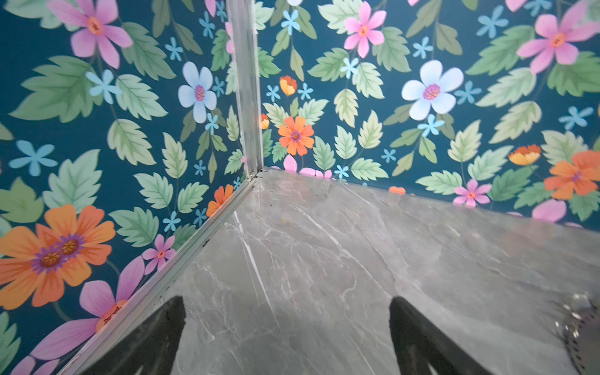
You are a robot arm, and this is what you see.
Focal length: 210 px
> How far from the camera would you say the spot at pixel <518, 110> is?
0.339 m from the camera.
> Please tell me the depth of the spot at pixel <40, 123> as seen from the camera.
0.193 m.
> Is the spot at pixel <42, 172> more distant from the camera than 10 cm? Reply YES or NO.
YES
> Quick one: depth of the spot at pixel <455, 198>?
It's about 0.431 m away.
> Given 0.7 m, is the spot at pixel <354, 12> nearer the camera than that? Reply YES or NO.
YES
